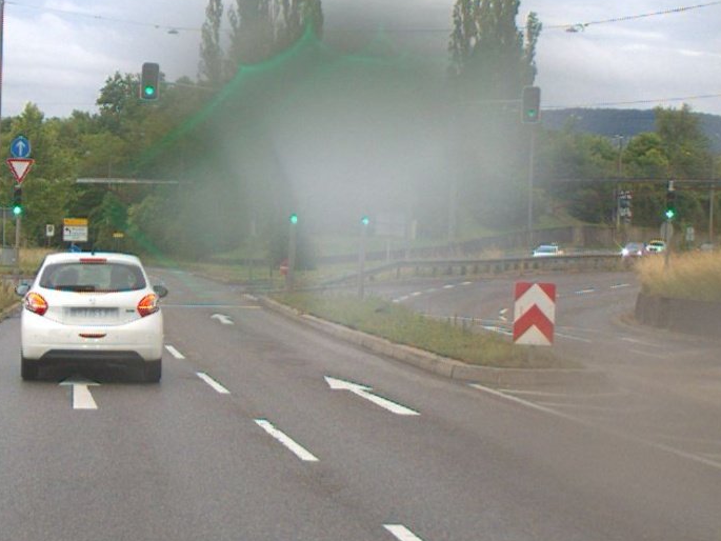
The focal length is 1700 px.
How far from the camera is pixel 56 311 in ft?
61.7

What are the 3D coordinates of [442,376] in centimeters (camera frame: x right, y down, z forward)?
(101, 126, 2156)

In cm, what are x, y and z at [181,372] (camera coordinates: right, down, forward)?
(-224, 122, 2115)

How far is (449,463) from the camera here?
12745 mm

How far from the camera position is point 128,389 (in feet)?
59.2

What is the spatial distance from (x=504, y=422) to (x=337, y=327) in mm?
16401

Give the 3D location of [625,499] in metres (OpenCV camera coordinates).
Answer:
(1.68, 1.39, 11.16)

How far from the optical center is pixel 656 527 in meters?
9.97

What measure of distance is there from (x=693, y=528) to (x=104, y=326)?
10001mm

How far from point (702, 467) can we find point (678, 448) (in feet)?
4.02

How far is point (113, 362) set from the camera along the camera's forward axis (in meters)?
19.6

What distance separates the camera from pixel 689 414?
17.5 m

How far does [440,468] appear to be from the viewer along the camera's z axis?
40.7 ft

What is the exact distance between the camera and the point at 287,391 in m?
18.6

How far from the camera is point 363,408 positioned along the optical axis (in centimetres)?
1678
